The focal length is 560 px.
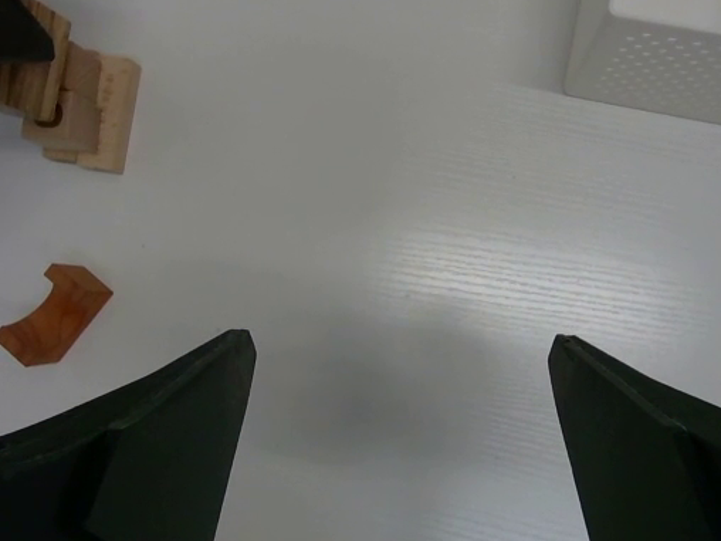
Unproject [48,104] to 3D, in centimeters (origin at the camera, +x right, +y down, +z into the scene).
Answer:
(-18.2, -9.7, 34.0)

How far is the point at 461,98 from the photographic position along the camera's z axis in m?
0.355

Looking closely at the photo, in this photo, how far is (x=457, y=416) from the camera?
0.344 meters

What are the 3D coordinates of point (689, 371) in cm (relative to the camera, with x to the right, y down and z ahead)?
(20.1, 6.2, 32.5)

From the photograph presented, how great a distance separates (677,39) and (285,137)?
233 millimetres

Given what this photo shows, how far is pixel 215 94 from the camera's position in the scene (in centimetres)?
38.0

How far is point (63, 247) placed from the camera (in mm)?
389

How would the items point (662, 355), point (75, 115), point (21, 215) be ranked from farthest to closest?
1. point (21, 215)
2. point (75, 115)
3. point (662, 355)

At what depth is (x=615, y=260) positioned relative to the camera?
33.5 cm

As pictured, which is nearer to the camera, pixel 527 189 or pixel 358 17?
pixel 527 189

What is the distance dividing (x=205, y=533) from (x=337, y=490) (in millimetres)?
248

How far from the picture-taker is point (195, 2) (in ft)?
1.266

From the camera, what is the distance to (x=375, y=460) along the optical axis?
350mm

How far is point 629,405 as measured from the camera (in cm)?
9.3

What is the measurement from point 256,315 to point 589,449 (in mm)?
278

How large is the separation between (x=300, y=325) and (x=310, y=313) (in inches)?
0.41

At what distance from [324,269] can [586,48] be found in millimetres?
201

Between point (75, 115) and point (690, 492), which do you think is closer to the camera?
point (690, 492)

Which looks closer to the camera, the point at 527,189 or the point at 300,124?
the point at 527,189

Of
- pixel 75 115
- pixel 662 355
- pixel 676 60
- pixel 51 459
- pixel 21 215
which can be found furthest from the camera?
pixel 21 215

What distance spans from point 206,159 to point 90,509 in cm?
32.5

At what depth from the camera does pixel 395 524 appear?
346mm

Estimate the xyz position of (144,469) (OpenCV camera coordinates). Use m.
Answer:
(-0.034, 0.032, 0.092)
